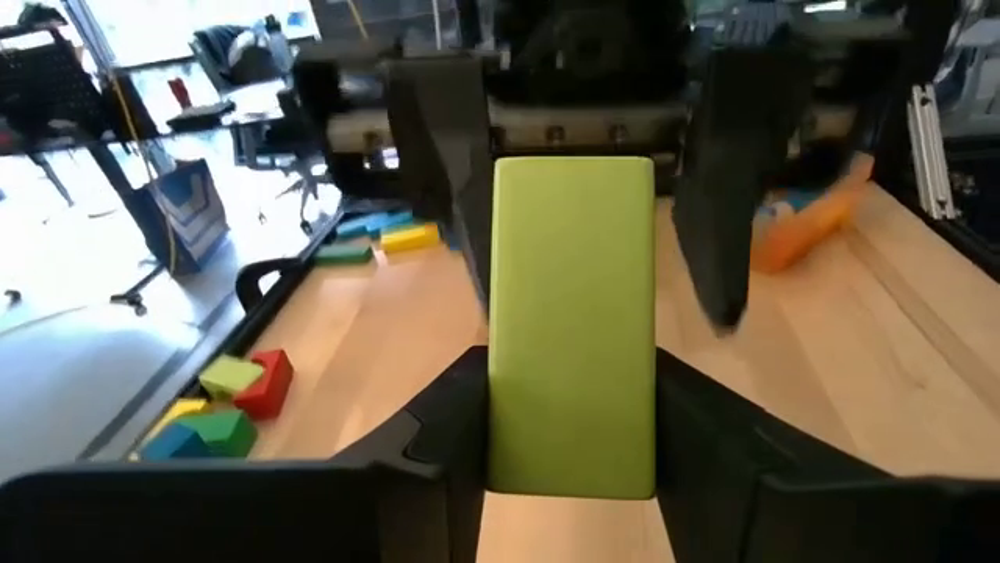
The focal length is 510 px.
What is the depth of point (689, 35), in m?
0.163
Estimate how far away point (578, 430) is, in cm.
8.6
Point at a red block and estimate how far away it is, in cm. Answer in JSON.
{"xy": [258, 401], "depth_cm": 42.6}
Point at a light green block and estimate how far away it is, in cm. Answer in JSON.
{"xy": [571, 283], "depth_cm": 8.8}
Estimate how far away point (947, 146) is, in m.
0.621
